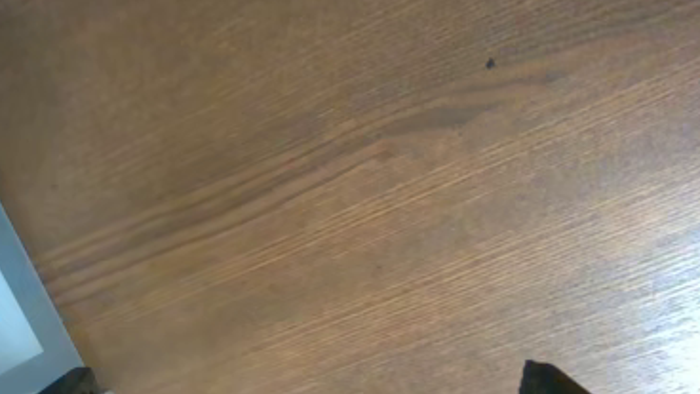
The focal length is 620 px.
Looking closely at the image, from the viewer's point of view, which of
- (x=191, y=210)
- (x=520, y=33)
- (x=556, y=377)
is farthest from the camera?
(x=191, y=210)

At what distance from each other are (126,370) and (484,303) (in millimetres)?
215

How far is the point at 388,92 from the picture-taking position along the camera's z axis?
33.5 centimetres

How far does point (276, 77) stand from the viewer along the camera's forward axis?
0.34 m

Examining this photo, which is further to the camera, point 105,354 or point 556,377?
point 105,354

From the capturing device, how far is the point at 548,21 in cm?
32.4

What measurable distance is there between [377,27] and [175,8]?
0.375 feet

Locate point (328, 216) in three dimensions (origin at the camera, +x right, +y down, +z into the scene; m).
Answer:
(-0.013, 0.010, 0.347)

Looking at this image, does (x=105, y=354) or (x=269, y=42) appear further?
(x=105, y=354)

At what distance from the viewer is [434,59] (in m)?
0.33

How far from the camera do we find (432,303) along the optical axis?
13.71 inches

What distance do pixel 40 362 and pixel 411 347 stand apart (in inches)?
8.95

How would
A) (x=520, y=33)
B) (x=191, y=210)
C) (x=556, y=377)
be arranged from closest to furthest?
(x=556, y=377), (x=520, y=33), (x=191, y=210)

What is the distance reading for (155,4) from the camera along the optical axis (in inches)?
13.37

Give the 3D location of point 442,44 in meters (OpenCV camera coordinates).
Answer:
(0.048, -0.081, 0.330)

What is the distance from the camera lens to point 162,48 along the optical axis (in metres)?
0.34

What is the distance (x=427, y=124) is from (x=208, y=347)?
0.18 metres

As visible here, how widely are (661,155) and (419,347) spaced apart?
162 mm

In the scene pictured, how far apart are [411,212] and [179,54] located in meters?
0.16

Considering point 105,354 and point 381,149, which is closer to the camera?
point 381,149

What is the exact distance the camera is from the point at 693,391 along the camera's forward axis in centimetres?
34.2

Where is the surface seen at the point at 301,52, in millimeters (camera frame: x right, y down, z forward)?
(-27, -80, 336)

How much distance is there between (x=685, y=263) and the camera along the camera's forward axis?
334 millimetres
